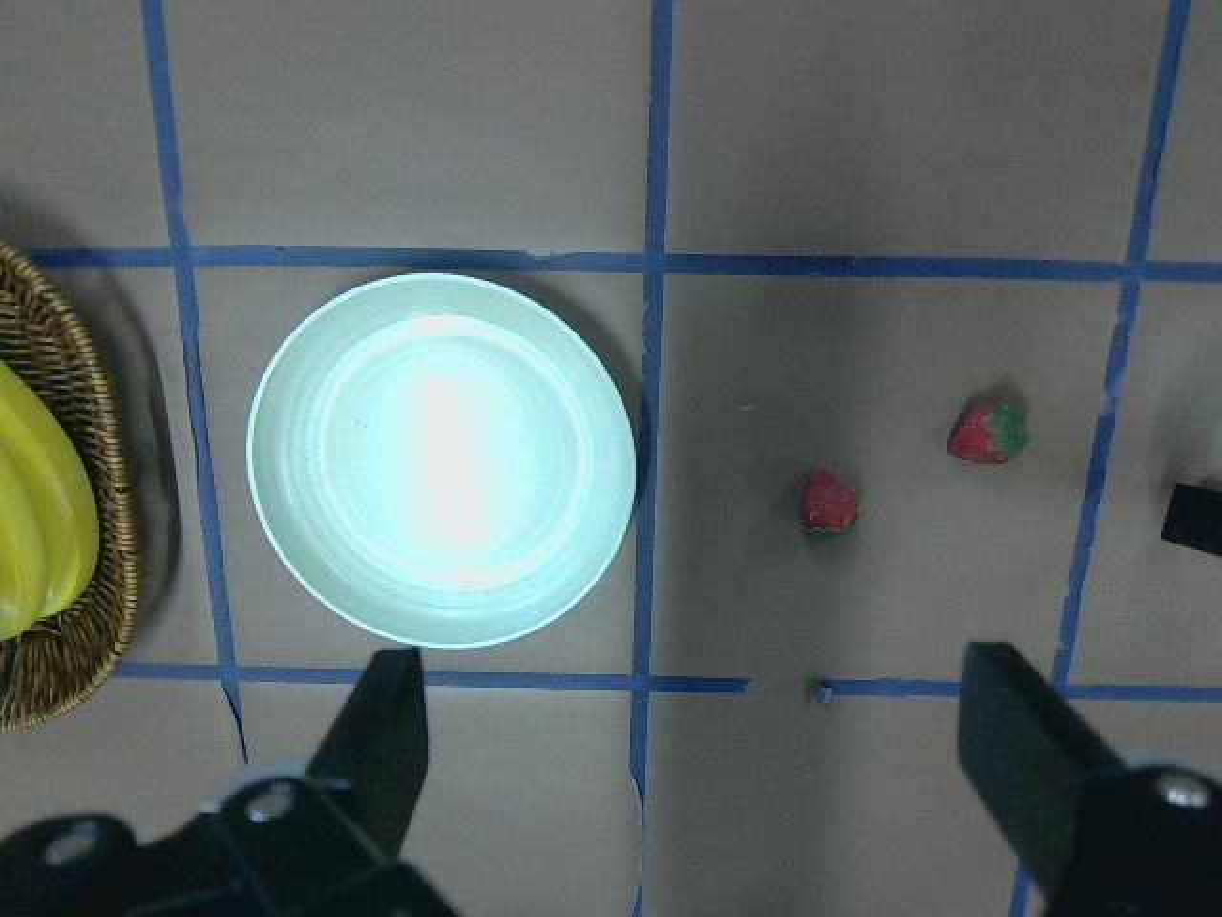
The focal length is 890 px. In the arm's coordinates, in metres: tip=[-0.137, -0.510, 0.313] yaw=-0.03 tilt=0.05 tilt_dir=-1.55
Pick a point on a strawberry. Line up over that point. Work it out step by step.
Strawberry: at (990, 430)
Going straight down, the gripper lands at: (660, 377)
Gap right in the picture ≈ 0.161 m
Gap up in the picture ≈ -0.025 m
Picture right, in the arm's axes = (cos(yaw), sin(yaw)) = (cos(-0.03), sin(-0.03)) = (1.000, -0.030)
Picture up, in the arm's axes = (-sin(yaw), cos(yaw)) = (0.030, 1.000)
Move = gap right · picture right + gap up · picture up = 0.161 · (1.000, -0.030) + (-0.025) · (0.030, 1.000) = (0.160, -0.030) m
Target = tip + move = (-0.137, -0.510) + (0.160, -0.030) = (0.023, -0.540) m
Distance to move = √(0.160² + (-0.030)²) = 0.163 m
Already lined up (within 0.02 m)? 0.163 ≥ 0.02, so no
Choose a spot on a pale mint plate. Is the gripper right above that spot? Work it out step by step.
Pale mint plate: at (443, 457)
Going straight down, the gripper lands at: (660, 377)
Gap right in the picture ≈ -0.114 m
Gap up in the picture ≈ -0.039 m
Picture right, in the arm's axes = (cos(yaw), sin(yaw)) = (cos(-0.03), sin(-0.03)) = (1.000, -0.030)
Picture up, in the arm's axes = (-sin(yaw), cos(yaw)) = (0.030, 1.000)
Move = gap right · picture right + gap up · picture up = -0.114 · (1.000, -0.030) + (-0.039) · (0.030, 1.000) = (-0.115, -0.036) m
Target = tip + move = (-0.137, -0.510) + (-0.115, -0.036) = (-0.252, -0.546) m
Distance to move = √((-0.115)² + (-0.036)²) = 0.121 m
Lined up (within 0.02 m)? 0.121 ≥ 0.02, so no
